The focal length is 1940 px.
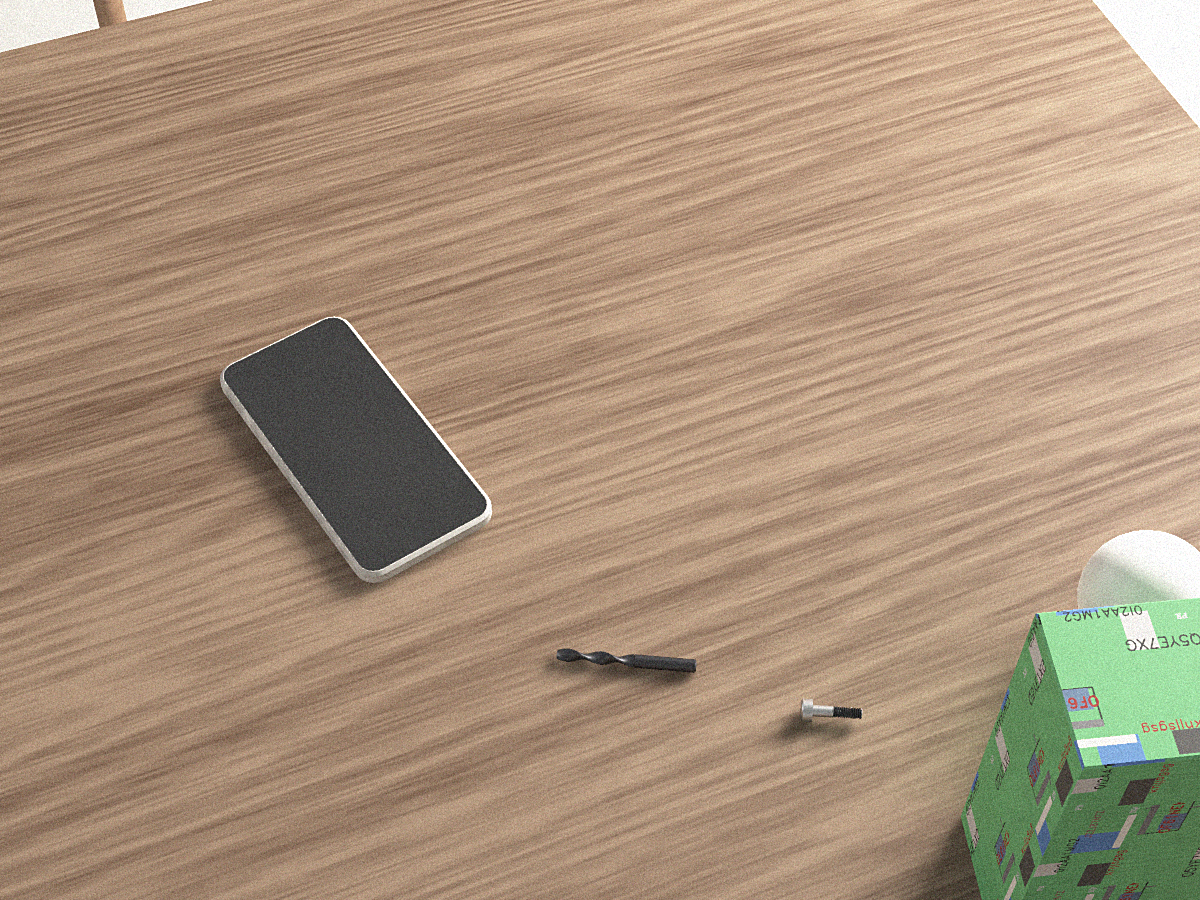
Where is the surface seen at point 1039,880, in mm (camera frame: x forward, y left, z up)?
(698, -158, -155)

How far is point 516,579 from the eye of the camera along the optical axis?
854 mm

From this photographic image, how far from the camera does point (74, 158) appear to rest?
1.005 m

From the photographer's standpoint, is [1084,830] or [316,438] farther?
[316,438]

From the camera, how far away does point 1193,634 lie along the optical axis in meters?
0.659

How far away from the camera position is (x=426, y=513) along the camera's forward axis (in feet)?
2.837

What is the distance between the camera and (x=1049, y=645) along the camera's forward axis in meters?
0.655

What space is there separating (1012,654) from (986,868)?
11.3 cm

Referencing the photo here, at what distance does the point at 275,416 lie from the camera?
0.896m

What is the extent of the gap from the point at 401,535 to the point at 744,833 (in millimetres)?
201

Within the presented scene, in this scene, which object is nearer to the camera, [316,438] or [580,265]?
[316,438]

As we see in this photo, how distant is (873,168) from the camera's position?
1010mm

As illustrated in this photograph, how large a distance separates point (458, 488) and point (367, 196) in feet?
0.646

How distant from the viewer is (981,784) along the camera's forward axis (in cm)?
75.3

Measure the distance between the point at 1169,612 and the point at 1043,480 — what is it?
0.231 metres

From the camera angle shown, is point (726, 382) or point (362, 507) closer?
point (362, 507)

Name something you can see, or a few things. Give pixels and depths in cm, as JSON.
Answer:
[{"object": "phone", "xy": [355, 449], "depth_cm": 88.5}]

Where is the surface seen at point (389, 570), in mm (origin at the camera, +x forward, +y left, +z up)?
(848, 92, -53)
